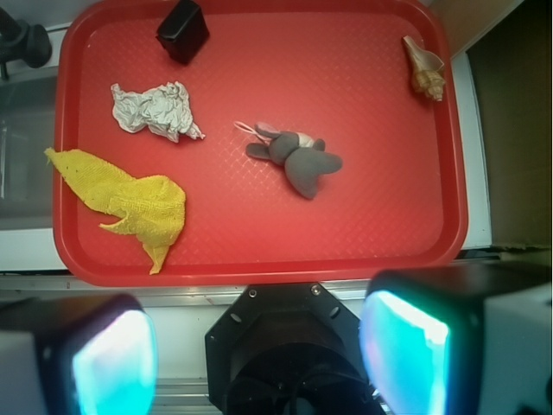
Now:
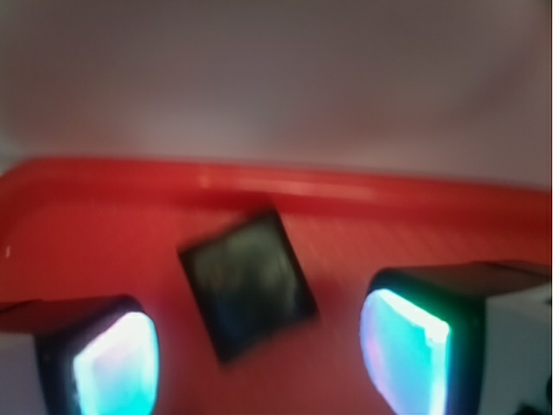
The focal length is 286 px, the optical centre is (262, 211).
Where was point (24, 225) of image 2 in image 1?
[113, 21]
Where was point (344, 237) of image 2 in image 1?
[251, 13]
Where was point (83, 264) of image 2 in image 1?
[142, 32]
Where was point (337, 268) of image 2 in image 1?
[248, 24]
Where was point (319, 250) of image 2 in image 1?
[240, 18]
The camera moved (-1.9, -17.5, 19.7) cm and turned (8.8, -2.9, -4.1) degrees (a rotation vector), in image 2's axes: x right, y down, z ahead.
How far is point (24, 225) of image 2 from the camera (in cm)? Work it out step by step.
In image 1: (113, 21)
Lens distortion: too large to triangulate
Depth ~ 12.8 cm
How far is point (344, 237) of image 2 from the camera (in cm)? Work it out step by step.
In image 1: (251, 13)
Lens distortion: too large to triangulate
Depth ~ 12.5 cm
